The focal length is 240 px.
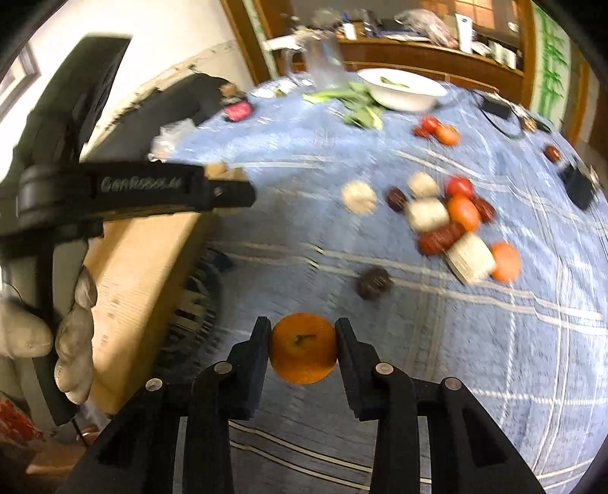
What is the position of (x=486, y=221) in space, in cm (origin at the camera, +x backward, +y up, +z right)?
(-17.3, 2.8, 17.4)

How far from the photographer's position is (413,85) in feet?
1.078

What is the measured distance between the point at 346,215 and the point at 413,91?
0.802 ft

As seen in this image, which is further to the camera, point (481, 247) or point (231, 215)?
point (231, 215)

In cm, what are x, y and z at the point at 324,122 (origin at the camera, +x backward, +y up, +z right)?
(-33.7, 20.0, 3.3)

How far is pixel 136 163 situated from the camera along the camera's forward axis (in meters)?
0.063

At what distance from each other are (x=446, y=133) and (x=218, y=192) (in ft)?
0.971

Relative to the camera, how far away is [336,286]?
180 millimetres

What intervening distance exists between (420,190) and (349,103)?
271mm

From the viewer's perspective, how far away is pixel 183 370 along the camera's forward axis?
0.161 metres

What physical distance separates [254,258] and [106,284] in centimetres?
23.7

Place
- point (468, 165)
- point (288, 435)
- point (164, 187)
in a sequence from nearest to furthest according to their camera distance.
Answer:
1. point (164, 187)
2. point (288, 435)
3. point (468, 165)

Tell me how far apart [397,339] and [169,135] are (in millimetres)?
925

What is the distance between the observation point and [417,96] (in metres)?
0.278

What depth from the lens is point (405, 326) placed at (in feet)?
0.489

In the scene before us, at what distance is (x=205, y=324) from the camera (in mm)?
183

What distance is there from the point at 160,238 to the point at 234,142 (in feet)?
0.654

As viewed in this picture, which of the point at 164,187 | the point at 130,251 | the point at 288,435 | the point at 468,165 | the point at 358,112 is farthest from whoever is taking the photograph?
the point at 358,112

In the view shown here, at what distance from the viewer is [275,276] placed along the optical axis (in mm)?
197

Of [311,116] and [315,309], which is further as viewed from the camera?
[311,116]

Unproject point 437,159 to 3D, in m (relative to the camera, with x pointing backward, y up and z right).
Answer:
(-0.230, 0.106, 0.158)

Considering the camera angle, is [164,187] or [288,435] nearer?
[164,187]

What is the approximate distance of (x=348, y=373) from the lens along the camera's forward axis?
7.9 centimetres
